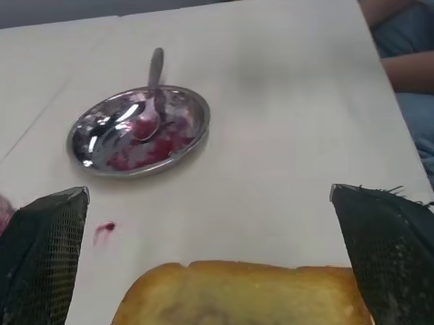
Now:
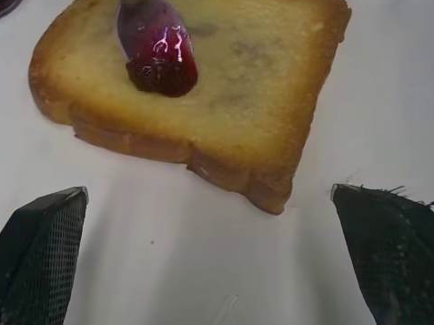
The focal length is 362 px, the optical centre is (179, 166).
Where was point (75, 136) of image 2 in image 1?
out of view
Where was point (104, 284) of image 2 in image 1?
out of view
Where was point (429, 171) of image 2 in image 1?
out of view
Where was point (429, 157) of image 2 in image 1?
out of view
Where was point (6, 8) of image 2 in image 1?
hidden
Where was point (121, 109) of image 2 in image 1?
out of view
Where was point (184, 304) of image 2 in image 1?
out of view
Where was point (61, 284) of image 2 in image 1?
on the gripper
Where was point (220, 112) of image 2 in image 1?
out of view
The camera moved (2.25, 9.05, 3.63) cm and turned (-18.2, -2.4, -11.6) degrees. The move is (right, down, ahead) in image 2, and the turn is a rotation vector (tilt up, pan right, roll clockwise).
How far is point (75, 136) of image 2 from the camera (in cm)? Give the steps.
Match in image 1: out of view, so can't triangulate
Estimated depth ≈ 16.2 cm
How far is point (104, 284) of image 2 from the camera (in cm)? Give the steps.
Match in image 1: out of view, so can't triangulate
Estimated depth ≈ 12.6 cm
